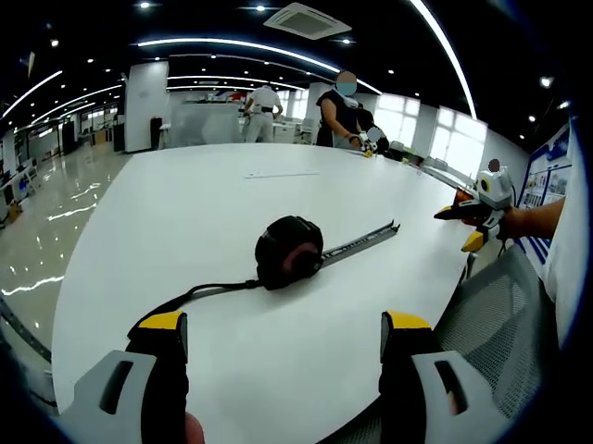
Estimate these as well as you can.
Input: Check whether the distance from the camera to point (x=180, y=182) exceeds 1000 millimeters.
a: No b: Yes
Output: a
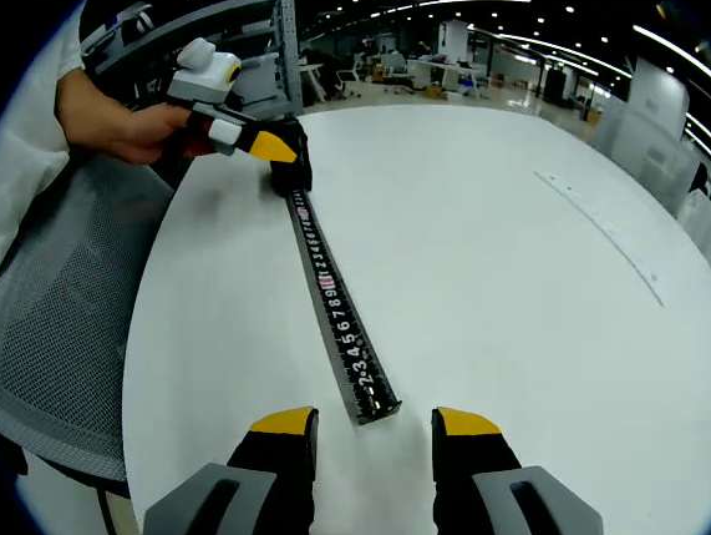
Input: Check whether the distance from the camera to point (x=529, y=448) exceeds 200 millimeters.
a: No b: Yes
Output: a
